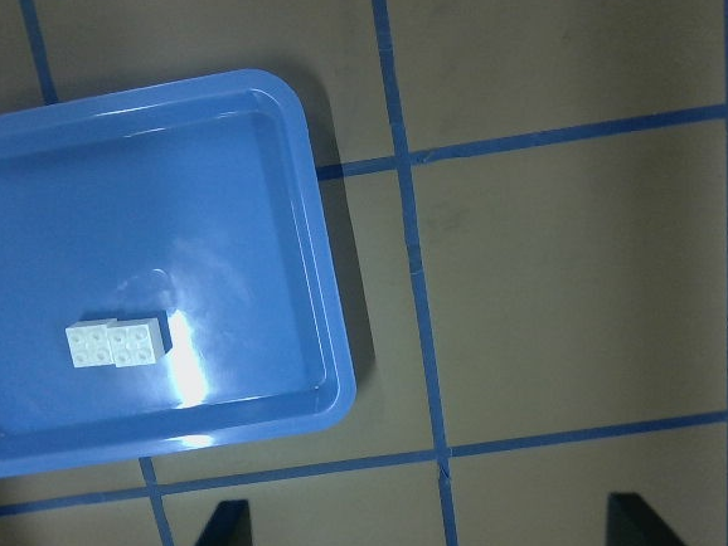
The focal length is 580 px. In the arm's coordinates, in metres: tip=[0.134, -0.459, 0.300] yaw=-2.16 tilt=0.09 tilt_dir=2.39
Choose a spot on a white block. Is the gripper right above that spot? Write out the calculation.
White block: pixel (136, 345)
Spot straight below the gripper: (403, 303)
Gap right in the image ≈ -0.204 m
Gap up in the image ≈ -0.027 m
Image right, in the arm's axes = (cos(yaw), sin(yaw)) = (cos(-2.16), sin(-2.16)) = (-0.556, -0.831)
Image up, in the arm's axes = (-sin(yaw), cos(yaw)) = (0.831, -0.556)
Move = gap right × image right + gap up × image up = -0.204 × (-0.556, -0.831) + (-0.027) × (0.831, -0.556) = (0.091, 0.185) m
Target = tip + move = (0.134, -0.459) + (0.091, 0.185) = (0.225, -0.274) m
Distance to move = √(0.091² + 0.185²) = 0.206 m
Lined up (within 0.02 m)? 0.206 ≥ 0.02, so no
